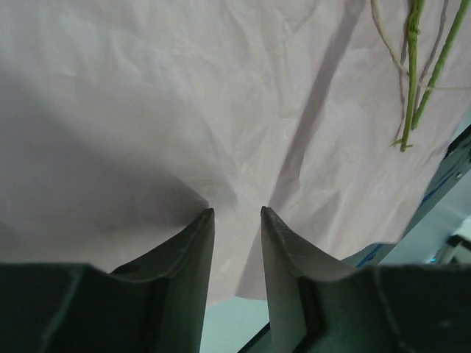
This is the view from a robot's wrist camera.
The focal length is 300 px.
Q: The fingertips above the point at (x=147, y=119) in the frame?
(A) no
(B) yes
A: A
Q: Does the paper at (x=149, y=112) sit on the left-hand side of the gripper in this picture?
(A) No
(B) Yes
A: B
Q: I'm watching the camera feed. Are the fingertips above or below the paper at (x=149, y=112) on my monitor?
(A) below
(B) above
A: A
